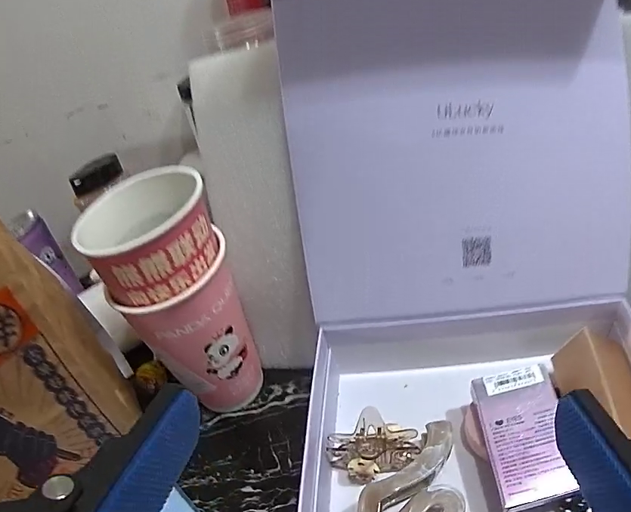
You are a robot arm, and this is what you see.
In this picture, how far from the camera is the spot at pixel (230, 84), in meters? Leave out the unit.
0.287
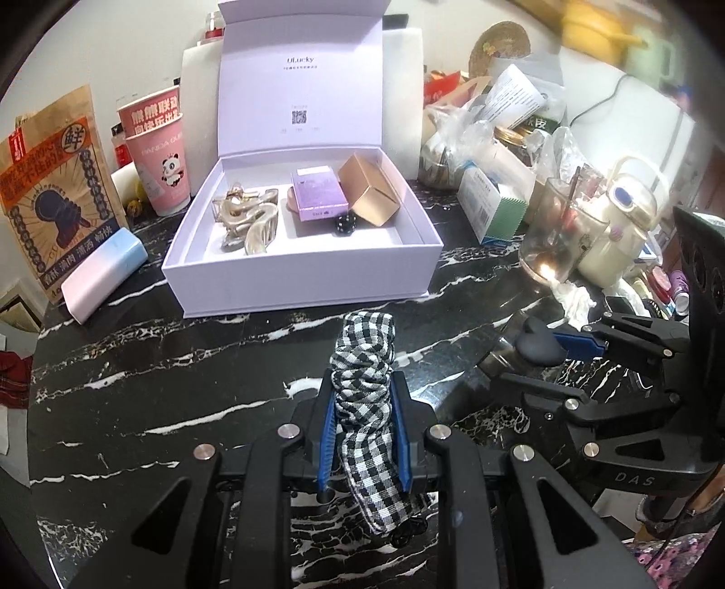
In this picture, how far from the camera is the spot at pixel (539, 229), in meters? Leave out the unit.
0.254
